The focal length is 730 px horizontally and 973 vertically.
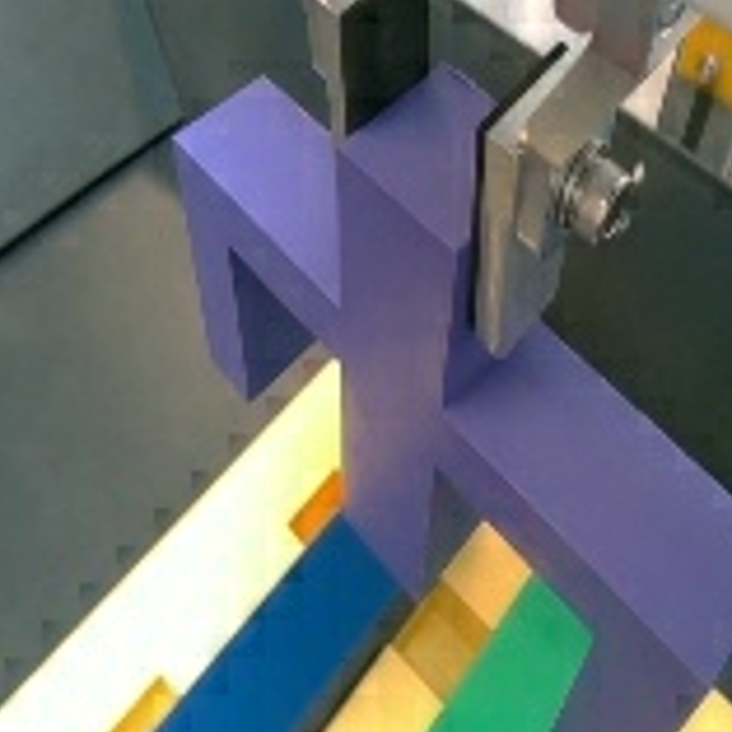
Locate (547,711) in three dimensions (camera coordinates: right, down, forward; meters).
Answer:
(0.067, 0.095, 0.260)

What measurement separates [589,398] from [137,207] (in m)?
0.413

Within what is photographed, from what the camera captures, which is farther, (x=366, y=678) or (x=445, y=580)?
(x=445, y=580)

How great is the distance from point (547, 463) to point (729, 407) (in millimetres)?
223

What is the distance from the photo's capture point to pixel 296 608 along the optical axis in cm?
28.0

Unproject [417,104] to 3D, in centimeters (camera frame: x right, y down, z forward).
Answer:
(1.0, -3.9, 14.7)

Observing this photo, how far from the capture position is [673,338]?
33.6 cm

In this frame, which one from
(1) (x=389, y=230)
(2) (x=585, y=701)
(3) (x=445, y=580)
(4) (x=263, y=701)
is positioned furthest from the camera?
(3) (x=445, y=580)

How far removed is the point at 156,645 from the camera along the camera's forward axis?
0.987ft

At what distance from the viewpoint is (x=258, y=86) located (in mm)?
210

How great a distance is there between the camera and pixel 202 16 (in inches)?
19.19

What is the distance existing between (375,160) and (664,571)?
8.0 cm

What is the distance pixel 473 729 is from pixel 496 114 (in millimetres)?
191

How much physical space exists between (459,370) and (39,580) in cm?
30.2

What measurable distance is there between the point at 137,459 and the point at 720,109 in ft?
1.084

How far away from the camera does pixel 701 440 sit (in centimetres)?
34.1

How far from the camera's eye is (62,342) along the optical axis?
0.447 metres

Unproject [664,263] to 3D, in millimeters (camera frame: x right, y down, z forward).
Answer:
(137, -35, 328)

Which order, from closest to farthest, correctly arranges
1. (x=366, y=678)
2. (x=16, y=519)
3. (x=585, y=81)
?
1. (x=585, y=81)
2. (x=366, y=678)
3. (x=16, y=519)

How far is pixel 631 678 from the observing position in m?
0.140

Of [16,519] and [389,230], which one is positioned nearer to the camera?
[389,230]

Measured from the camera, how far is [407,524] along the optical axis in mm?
190

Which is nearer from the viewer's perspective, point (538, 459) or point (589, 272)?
point (538, 459)
